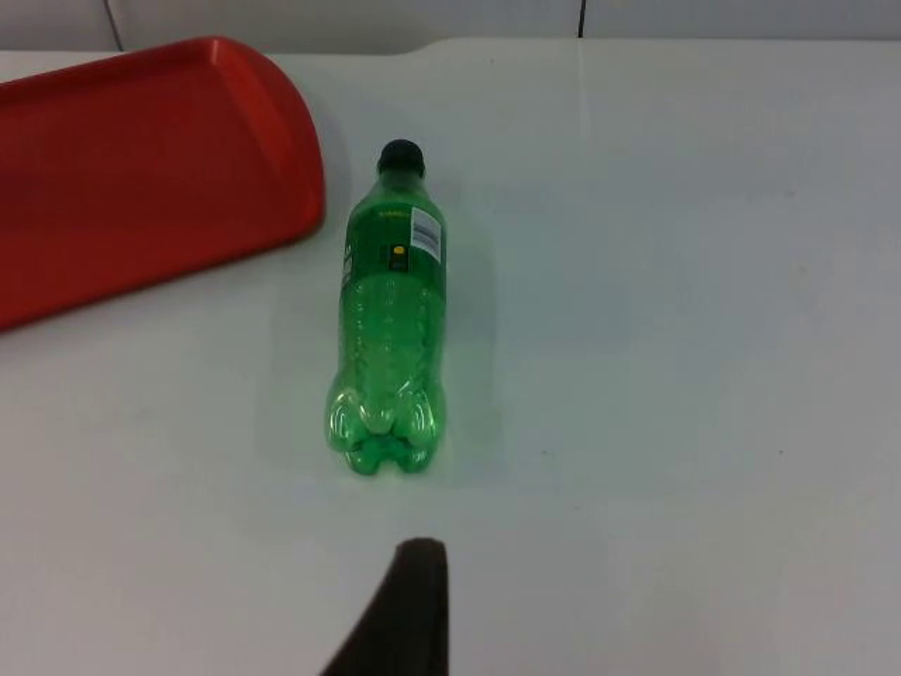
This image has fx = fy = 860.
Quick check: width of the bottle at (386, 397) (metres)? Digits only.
0.057

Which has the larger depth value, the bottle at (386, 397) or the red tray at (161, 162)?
red tray

